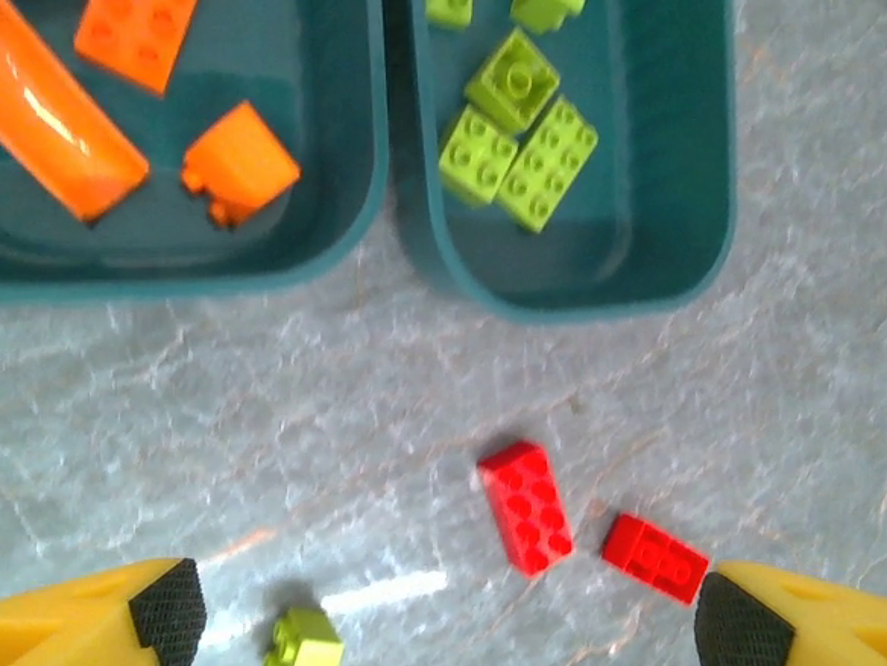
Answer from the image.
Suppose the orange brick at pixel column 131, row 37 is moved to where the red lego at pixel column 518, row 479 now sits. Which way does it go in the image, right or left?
Right
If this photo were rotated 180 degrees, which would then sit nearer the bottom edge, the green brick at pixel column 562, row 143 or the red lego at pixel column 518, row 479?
The green brick
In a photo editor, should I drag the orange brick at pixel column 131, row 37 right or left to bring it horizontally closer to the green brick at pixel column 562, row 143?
Right
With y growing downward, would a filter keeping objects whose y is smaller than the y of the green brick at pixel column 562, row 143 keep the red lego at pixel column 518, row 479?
No
